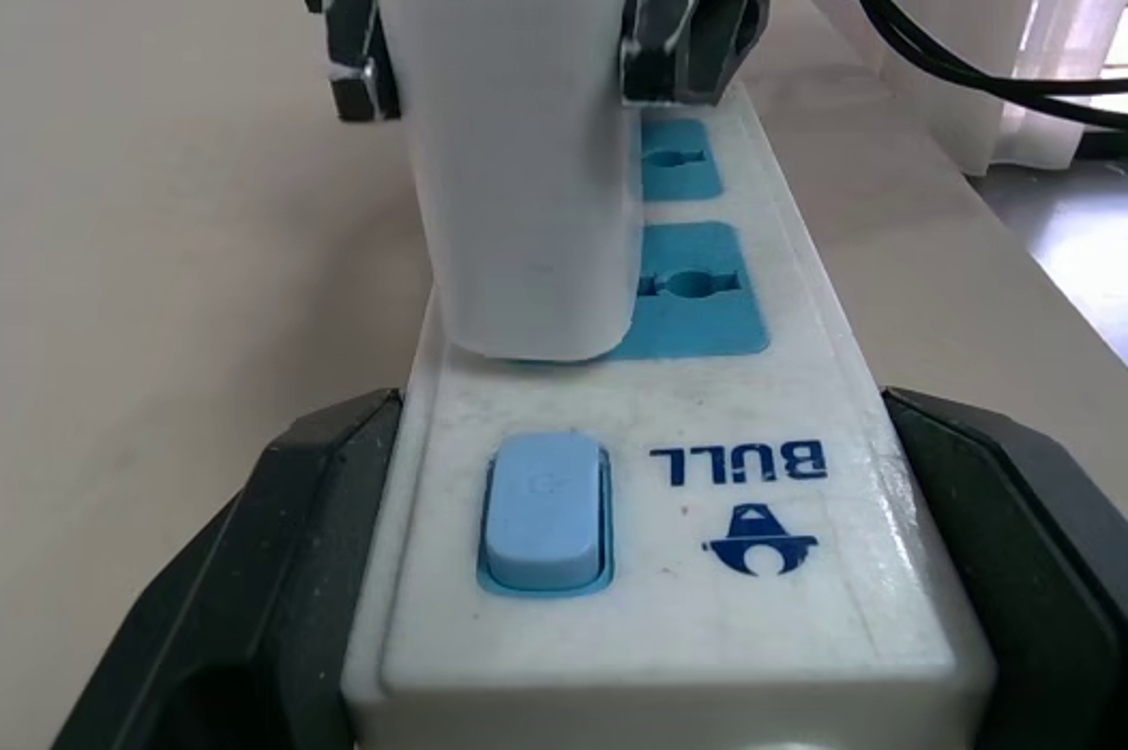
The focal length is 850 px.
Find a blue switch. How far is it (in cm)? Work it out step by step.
Pixel: (545, 532)
Edges: (485, 514), (607, 514)
Size in pixels = 607 - 485 = 122 px
True size ~ 1.2 cm
Depth = focal length * true size / size in pixels = 850 * 1.2 / 122 = 8.4 cm
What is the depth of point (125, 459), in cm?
13.7
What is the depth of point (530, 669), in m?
0.071
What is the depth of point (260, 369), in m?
0.156
